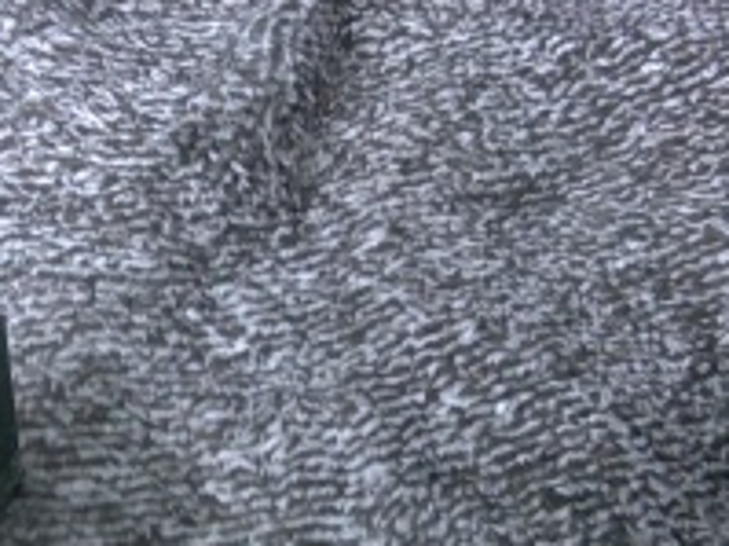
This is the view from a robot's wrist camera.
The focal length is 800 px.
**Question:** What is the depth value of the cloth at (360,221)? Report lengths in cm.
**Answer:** 11.8 centimetres

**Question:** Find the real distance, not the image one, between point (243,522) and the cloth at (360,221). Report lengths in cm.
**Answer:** 4.7 centimetres

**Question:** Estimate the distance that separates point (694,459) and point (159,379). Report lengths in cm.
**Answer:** 6.4 centimetres

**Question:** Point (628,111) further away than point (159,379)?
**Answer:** yep

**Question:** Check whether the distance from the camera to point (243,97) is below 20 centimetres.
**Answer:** yep

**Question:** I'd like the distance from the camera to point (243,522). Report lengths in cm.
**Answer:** 9.3 centimetres

